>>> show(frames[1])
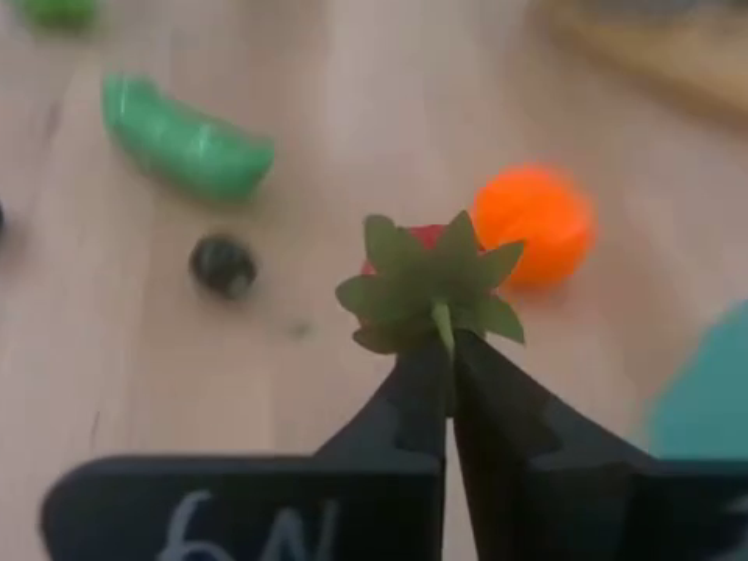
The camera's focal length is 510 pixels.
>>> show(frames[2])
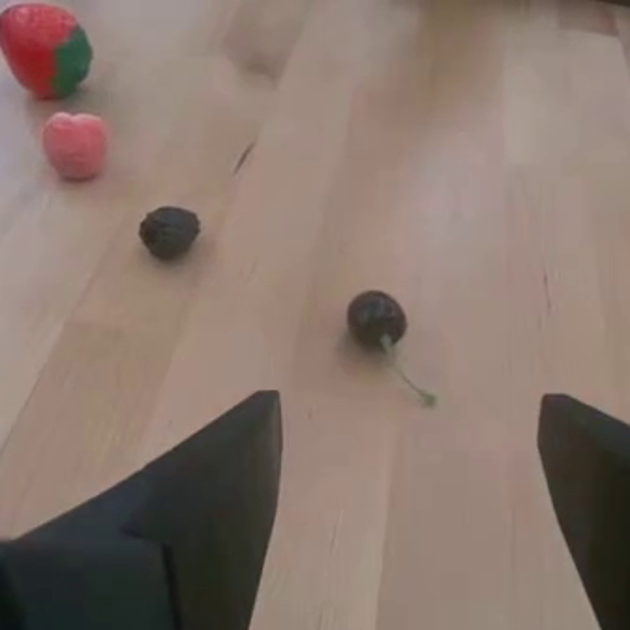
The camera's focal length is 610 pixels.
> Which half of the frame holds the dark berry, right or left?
Left
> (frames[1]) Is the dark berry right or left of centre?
Left
